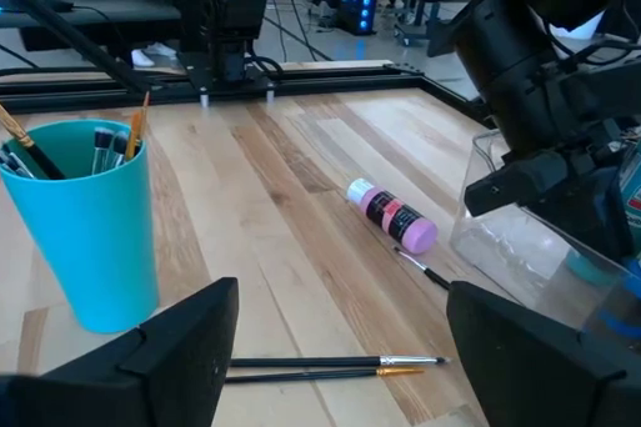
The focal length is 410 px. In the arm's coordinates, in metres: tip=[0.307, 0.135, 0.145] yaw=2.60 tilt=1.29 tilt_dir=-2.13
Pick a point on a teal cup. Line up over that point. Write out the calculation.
Teal cup: at (85, 211)
Going straight down, the gripper lands: below the image
Offset right in the image ~ -0.127 m
Offset up in the image ~ 0.104 m
Image right, in the arm's axes = (cos(yaw), sin(yaw)) = (cos(2.60), sin(2.60)) = (-0.857, 0.516)
Image up, in the arm's axes = (-sin(yaw), cos(yaw)) = (-0.516, -0.857)
Move = offset right * image right + offset up * image up = -0.127 * (-0.857, 0.516) + 0.104 * (-0.516, -0.857) = (0.055, -0.155) m
New position = tip + move = (0.307, 0.135) + (0.055, -0.155) = (0.362, -0.020) m
Length of the move = sqrt(0.055**2 + (-0.155)**2) = 0.164 m
Lined up before moving (within 0.02 m)? 0.164 >= 0.02, so no
